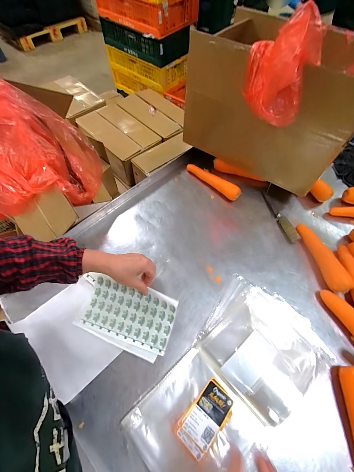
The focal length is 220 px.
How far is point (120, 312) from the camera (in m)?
0.490
